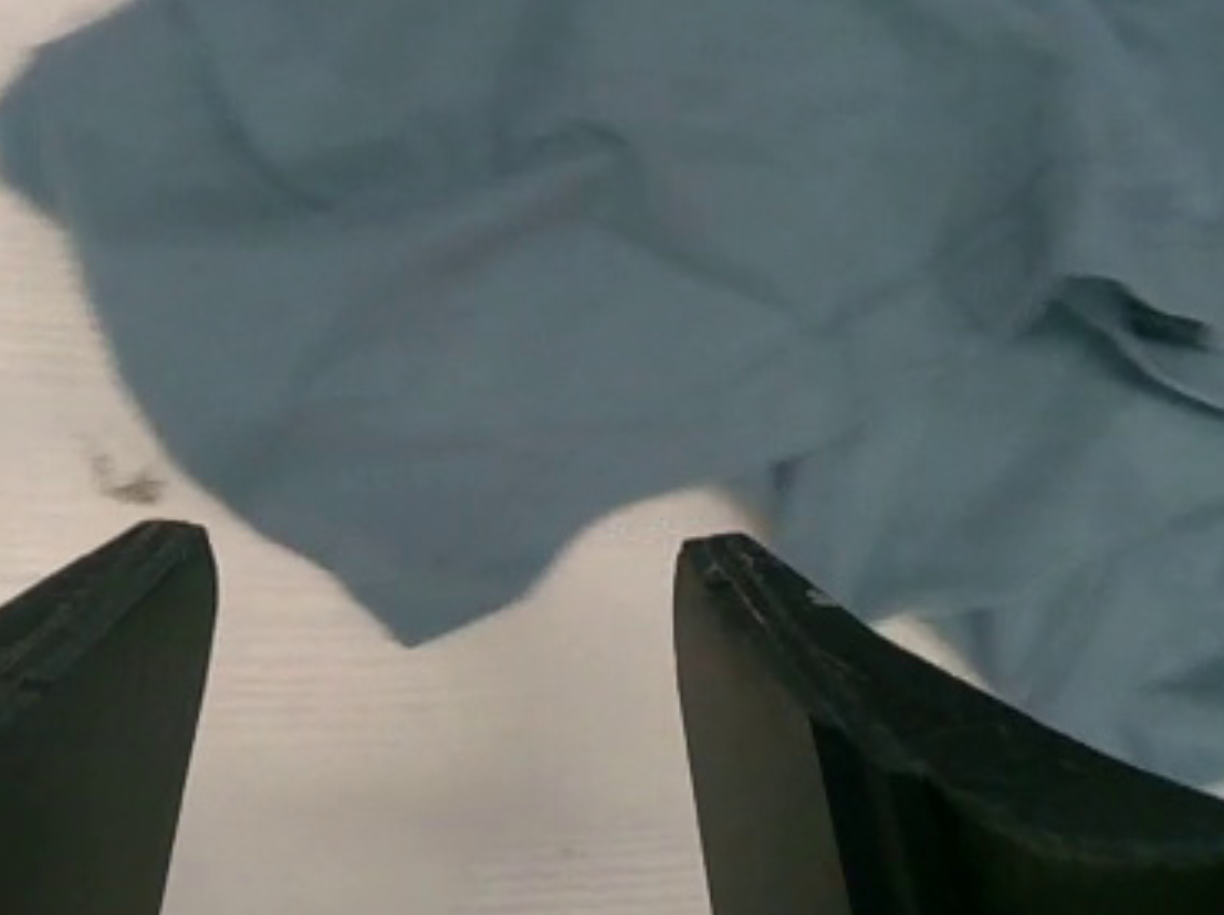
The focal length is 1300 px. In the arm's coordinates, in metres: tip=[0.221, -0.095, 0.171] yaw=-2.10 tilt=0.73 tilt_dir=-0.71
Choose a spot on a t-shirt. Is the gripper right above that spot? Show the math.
T-shirt: pixel (767, 223)
Spot straight below the gripper: (372, 400)
Error right in the picture: about 0.091 m
Error up in the picture: about 0.033 m
Picture right, in the arm's axes = (cos(yaw), sin(yaw)) = (cos(-2.10), sin(-2.10)) = (-0.505, -0.863)
Picture up, in the arm's axes = (-sin(yaw), cos(yaw)) = (0.863, -0.505)
Move = error right * picture right + error up * picture up = 0.091 * (-0.505, -0.863) + 0.033 * (0.863, -0.505) = (-0.017, -0.095) m
Target = tip + move = (0.221, -0.095) + (-0.017, -0.095) = (0.204, -0.190) m
Distance to move = sqrt((-0.017)^2 + (-0.095)^2) = 0.097 m
Lined up (within 0.02 m)? 0.097 >= 0.02, so no
